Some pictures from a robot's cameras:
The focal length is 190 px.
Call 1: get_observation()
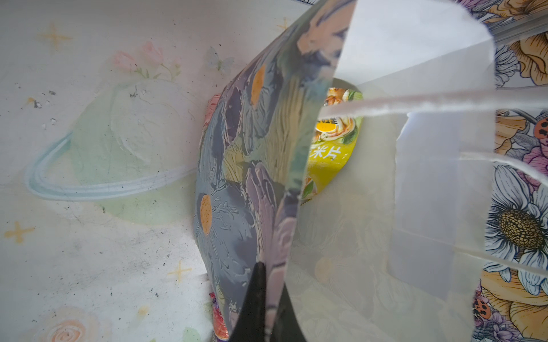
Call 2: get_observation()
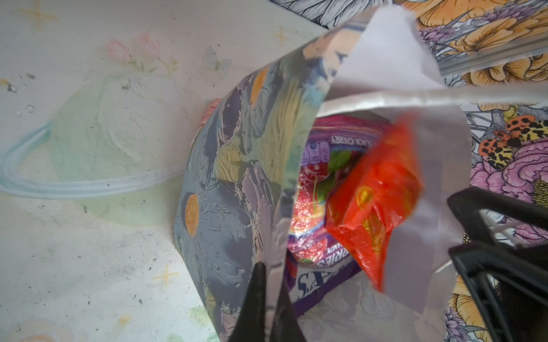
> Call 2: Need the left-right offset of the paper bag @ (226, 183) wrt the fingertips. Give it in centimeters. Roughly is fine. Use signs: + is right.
-3
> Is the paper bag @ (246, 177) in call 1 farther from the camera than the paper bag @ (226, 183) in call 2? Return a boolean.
false
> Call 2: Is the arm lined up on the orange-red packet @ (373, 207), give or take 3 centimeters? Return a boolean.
false
